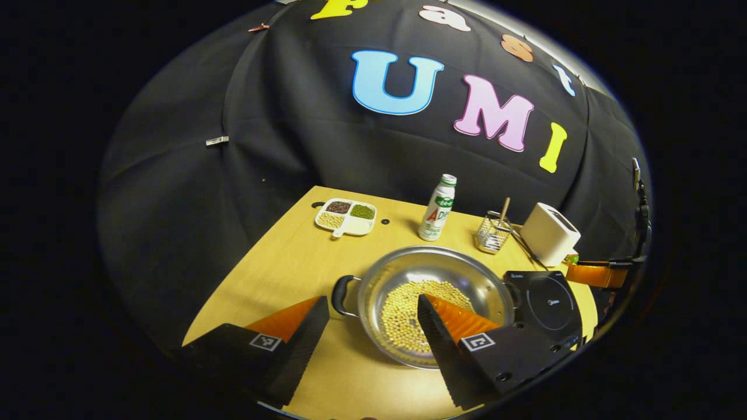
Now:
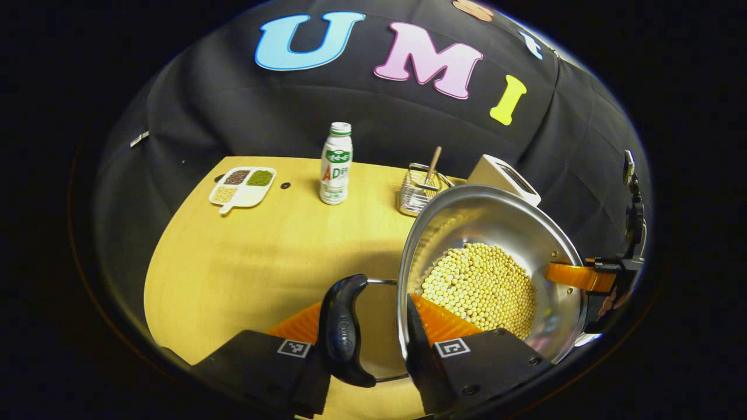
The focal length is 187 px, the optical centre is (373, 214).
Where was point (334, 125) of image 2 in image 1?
[444, 176]
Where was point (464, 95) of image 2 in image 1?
[521, 148]
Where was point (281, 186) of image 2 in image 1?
[382, 222]
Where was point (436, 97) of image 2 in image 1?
[499, 151]
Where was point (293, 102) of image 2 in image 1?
[386, 147]
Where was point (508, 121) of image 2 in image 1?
[553, 169]
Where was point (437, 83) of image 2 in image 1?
[501, 137]
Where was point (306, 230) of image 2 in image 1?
hidden
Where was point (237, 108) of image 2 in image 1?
[332, 141]
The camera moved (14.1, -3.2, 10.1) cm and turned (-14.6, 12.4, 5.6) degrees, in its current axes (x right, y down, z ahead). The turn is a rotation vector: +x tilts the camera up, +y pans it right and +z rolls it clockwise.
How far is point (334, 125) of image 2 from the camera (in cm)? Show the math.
Same point in image 1: (444, 176)
Lens distortion: too large to triangulate
Estimated depth ≈ 30.8 cm
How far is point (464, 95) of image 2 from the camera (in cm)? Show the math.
Same point in image 1: (521, 148)
Lens distortion: too large to triangulate
Estimated depth ≈ 52.9 cm
